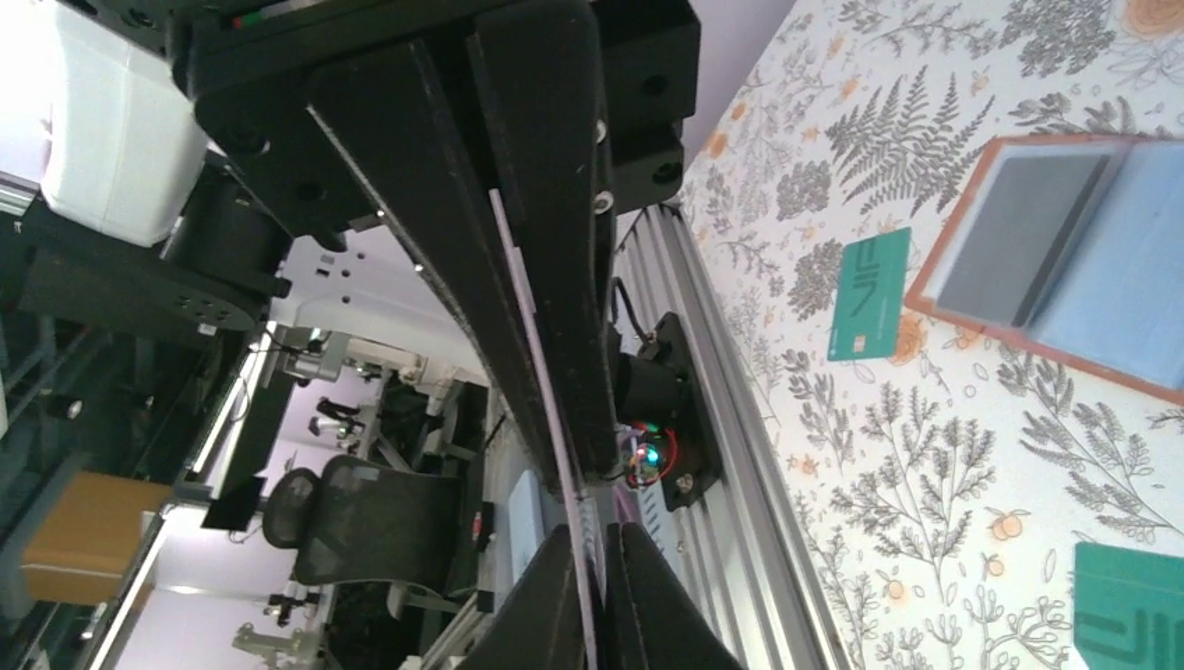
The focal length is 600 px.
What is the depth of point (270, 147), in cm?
11.3
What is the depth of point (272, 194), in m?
0.126
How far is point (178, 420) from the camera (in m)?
5.041
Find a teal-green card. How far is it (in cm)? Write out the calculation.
Location: (864, 327)
Edge pixels: (860, 358), (878, 236)
Size in the image = √((878 − 860)² + (358 − 236)²) = 123 px
True size ≈ 8.4 cm
Distance from the camera = focal length × true size / size in the image = 600 × 8.4 / 123 = 41.0 cm
